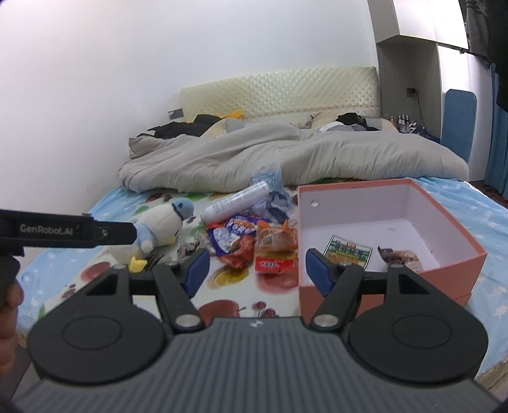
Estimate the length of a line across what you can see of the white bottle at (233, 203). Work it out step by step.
Physical size ≈ 21.9 cm
Edge pixels: (202, 219), (269, 187)
Size in the image = √((269 - 202)² + (219 - 187)²) = 74 px
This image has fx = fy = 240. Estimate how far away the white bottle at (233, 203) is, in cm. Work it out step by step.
Depth = focal length · physical size / size in the image = 240 · 21.9 / 74 = 71.0 cm
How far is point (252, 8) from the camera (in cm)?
166.8
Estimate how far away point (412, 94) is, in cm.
168.1
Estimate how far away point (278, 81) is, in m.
1.866
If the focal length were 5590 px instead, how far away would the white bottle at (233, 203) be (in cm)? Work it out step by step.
Depth = focal length · physical size / size in the image = 5590 · 21.9 / 74 = 1654.3 cm
